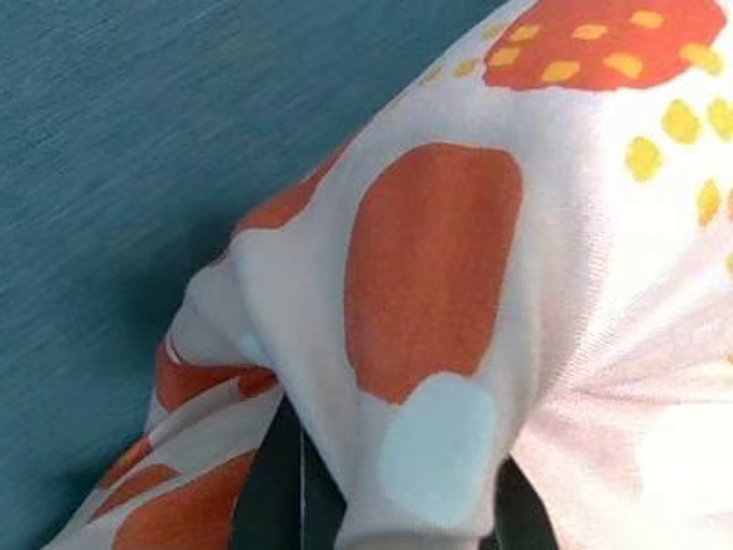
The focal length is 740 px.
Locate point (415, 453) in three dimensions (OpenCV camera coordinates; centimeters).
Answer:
(0.4, 1.5, 6.3)

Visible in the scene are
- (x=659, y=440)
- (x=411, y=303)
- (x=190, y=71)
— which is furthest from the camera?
(x=190, y=71)

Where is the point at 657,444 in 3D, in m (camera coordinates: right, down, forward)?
(0.045, 0.026, 0.120)

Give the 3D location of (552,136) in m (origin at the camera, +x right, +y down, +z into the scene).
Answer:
(0.019, -0.014, 0.075)

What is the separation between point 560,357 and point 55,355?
0.567 ft

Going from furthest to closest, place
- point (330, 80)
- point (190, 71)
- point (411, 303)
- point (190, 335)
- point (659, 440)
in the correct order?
point (330, 80)
point (190, 71)
point (190, 335)
point (659, 440)
point (411, 303)

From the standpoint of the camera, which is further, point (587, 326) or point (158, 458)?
point (158, 458)

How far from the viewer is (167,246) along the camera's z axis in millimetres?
217

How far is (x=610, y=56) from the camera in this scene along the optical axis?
0.09 metres

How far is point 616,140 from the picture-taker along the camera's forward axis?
77 mm

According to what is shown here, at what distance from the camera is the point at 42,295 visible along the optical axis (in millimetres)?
192

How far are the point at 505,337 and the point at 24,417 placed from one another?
184mm

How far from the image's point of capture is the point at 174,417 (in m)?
0.14

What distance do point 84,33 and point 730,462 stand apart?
0.16 metres

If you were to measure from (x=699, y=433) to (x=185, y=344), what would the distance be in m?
0.09

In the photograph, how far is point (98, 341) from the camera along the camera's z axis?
21.5 cm

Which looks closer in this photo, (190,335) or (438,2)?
(190,335)

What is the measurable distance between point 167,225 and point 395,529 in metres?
0.17

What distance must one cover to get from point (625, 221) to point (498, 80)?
0.87 inches

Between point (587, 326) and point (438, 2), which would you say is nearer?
point (587, 326)

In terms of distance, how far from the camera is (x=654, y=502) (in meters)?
0.12

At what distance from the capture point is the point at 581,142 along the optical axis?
0.07 m

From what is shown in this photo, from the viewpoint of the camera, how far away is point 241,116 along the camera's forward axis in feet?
0.70
